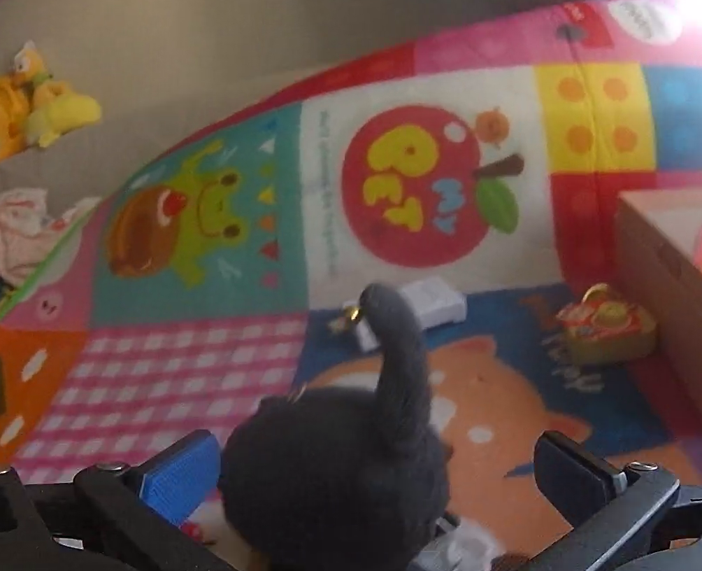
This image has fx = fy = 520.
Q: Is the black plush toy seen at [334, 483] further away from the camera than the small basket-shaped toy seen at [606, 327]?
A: no
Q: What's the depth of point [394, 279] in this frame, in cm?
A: 40.1 cm
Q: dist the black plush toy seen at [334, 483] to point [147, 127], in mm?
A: 1047 mm
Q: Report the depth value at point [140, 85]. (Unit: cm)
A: 117.9 cm
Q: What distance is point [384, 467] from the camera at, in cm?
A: 15.1 cm
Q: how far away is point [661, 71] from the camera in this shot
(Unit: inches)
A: 14.5 in
